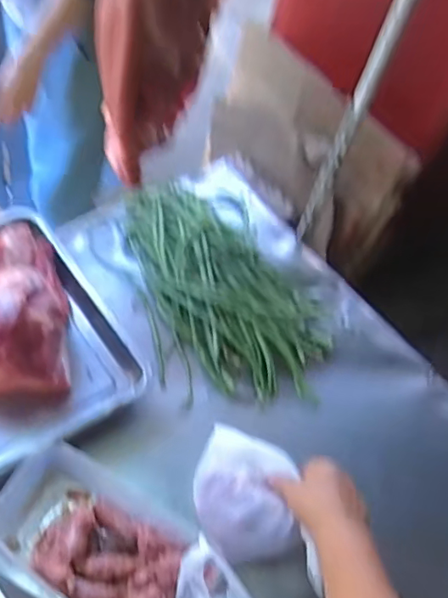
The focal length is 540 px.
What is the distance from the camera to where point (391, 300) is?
2.10 metres

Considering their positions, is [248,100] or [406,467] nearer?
[406,467]

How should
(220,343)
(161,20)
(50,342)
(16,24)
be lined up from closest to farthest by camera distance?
(161,20), (50,342), (220,343), (16,24)

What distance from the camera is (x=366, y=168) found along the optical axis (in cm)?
154.7

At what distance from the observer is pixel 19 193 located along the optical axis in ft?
5.73

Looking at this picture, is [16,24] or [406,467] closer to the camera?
[406,467]

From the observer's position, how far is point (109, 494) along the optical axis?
63.8 cm

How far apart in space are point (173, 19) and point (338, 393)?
20.13 inches

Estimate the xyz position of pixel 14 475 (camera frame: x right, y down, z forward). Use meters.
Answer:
(-0.241, 0.204, 0.561)

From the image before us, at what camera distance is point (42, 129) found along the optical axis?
1295 mm

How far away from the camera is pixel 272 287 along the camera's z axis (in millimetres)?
861

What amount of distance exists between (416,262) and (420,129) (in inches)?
24.40

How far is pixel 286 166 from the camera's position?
169.7 cm

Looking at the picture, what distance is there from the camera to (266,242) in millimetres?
944

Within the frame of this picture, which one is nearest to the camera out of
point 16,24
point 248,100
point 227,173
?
point 227,173

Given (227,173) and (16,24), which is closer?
(227,173)

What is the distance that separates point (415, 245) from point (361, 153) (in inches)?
23.93

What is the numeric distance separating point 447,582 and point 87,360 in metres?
0.54

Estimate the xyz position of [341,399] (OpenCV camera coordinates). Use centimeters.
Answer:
(15.2, 14.7, 77.0)

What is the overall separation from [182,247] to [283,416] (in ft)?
0.96

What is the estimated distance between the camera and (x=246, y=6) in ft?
8.37

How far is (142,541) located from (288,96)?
1368 millimetres

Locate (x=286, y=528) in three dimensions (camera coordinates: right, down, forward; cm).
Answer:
(6.7, 26.1, 59.0)
